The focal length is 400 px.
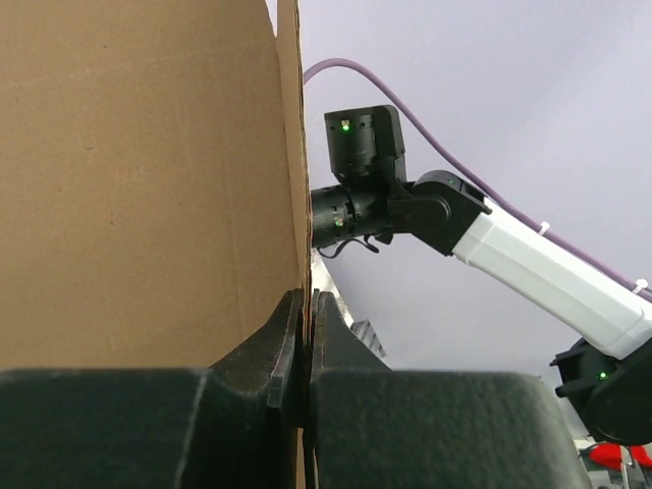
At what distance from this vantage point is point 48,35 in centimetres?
15.6

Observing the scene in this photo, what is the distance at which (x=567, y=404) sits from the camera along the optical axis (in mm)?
392

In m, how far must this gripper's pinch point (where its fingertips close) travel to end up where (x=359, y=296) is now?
0.663

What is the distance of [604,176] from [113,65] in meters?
0.654

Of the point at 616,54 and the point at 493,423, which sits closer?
the point at 493,423

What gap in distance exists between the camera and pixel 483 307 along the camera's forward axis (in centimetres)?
73.4

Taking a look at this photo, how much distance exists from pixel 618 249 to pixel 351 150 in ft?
1.649

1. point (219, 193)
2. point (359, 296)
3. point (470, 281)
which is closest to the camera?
point (219, 193)

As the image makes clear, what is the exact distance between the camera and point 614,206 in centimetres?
59.5

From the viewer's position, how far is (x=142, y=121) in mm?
155

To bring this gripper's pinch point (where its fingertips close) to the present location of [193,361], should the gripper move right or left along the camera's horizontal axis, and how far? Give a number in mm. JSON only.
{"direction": "left", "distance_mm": 47}

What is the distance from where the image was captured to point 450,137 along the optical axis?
63.5cm

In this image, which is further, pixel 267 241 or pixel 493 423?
pixel 267 241

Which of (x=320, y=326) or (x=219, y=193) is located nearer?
(x=320, y=326)

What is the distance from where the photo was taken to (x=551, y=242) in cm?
36.1

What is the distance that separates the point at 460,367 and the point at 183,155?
2.517ft

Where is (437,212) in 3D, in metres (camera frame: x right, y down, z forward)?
(0.097, -0.033, 0.359)

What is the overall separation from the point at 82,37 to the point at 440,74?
0.556m

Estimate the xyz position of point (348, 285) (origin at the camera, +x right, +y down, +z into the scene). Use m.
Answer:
(0.039, 0.072, 0.800)

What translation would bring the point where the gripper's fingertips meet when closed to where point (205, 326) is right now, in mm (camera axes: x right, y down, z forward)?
(-42, 11, 6)

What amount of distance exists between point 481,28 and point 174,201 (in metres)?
0.580

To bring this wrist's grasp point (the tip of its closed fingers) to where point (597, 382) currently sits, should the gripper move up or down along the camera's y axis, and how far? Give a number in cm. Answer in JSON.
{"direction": "down", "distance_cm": 10.4}

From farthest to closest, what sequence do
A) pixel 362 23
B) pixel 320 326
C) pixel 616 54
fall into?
pixel 362 23 > pixel 616 54 > pixel 320 326

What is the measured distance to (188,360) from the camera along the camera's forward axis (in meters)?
0.156

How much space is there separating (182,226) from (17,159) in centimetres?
7.1

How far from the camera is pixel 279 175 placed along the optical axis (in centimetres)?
15.2

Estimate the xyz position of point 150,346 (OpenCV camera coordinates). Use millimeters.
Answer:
(-71, 38, 156)
